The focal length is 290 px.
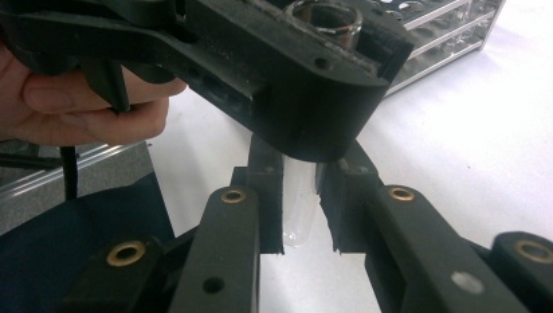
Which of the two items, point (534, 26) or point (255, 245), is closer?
point (255, 245)

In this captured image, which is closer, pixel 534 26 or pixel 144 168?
pixel 534 26

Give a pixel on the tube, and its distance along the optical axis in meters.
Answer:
[298, 208], 0.101 meters

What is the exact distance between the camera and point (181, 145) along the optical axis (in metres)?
0.26

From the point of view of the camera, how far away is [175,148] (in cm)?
26.1

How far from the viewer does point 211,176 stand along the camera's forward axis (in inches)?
9.32

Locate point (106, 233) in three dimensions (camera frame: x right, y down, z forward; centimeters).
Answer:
(-15.0, 6.8, 25.8)

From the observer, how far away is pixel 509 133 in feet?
0.75

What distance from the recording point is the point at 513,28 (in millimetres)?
314

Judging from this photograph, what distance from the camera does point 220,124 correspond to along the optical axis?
0.27m

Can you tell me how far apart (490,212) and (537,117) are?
110 mm

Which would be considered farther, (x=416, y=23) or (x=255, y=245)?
(x=416, y=23)

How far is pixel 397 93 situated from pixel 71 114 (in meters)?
0.25

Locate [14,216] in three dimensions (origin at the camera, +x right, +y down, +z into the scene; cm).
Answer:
(-98.6, 22.7, 109.8)

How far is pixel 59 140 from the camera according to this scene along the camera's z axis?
0.15 m

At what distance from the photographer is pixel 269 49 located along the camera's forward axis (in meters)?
0.06
